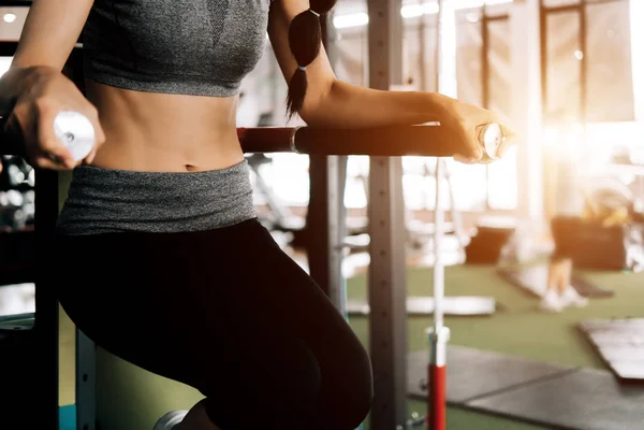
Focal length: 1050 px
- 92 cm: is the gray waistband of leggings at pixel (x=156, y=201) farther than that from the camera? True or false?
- true
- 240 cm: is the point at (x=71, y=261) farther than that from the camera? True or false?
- false
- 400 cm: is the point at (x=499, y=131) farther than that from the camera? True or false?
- false
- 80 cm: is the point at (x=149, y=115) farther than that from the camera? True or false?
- true
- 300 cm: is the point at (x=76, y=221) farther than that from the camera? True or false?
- false
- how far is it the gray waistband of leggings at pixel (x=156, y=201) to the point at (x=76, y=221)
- approx. 0.137 m
